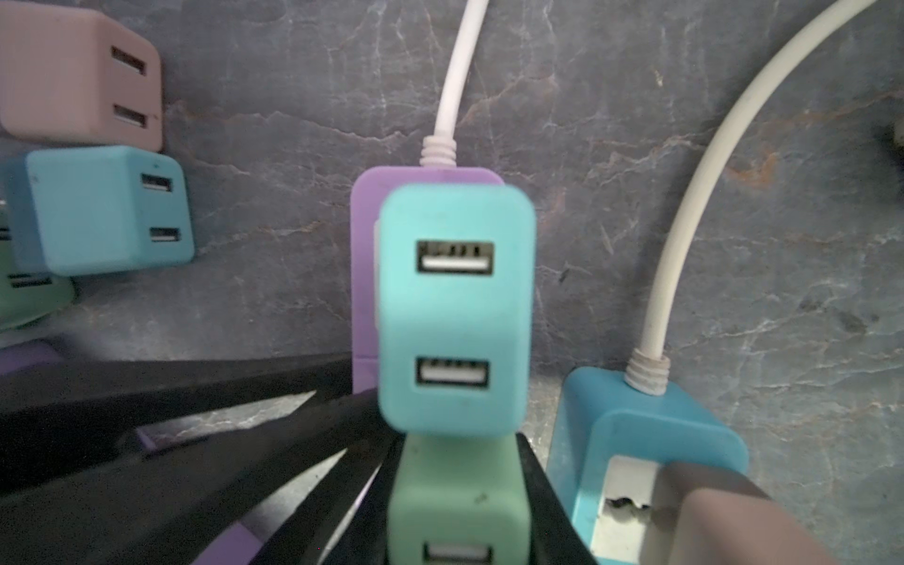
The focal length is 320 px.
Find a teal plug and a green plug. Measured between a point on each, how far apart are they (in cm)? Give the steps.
Teal plug: pixel (456, 232), depth ≈ 4.9 cm
Green plug: pixel (459, 507), depth ≈ 5.5 cm
Difference across the image ≈ 4.4 cm
Depth difference = 5.5 − 4.9 = 0.6 cm
Total distance = √(difference across the image² + depth difference²) = √(4.4² + 0.6²) = 4.4 cm
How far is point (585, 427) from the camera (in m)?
0.104
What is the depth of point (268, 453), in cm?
6.6
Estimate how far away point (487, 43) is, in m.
0.118
